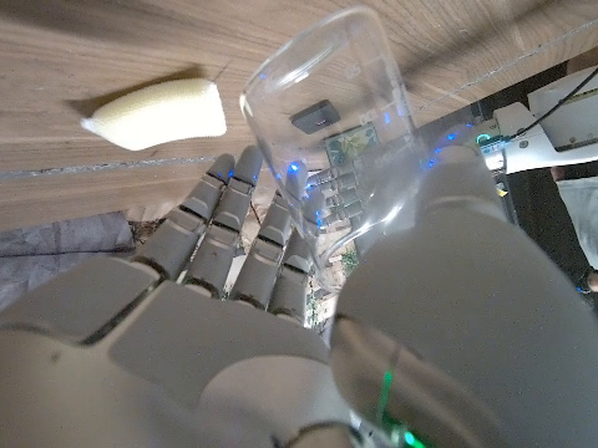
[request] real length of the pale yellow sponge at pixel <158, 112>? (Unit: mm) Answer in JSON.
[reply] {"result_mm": 104}
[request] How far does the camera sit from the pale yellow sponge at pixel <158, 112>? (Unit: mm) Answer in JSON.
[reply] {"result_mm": 217}
